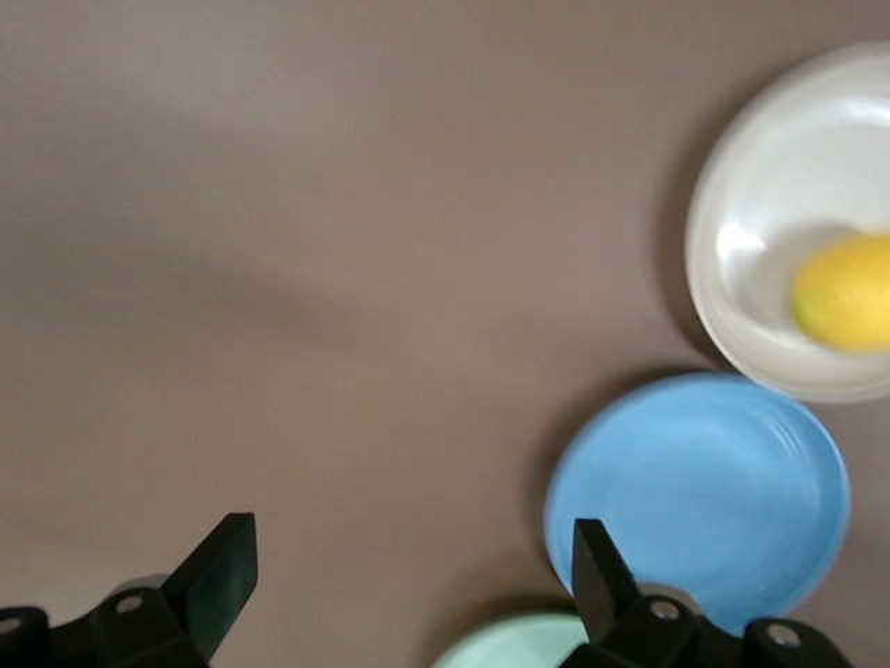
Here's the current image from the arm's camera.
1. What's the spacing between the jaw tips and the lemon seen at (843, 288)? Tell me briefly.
Around 27.0 centimeters to the lemon seen at (843, 288).
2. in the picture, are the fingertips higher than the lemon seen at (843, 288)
No.
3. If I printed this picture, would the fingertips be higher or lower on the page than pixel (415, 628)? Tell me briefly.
The fingertips are higher in the picture.
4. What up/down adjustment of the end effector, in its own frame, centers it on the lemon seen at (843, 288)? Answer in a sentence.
In the gripper frame, the vertical correction needed to align with the lemon seen at (843, 288) is 7.9 centimeters up.
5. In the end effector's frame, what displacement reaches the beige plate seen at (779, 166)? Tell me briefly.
About 19.9 centimeters right, 14.9 centimeters up and 15.5 centimeters forward.
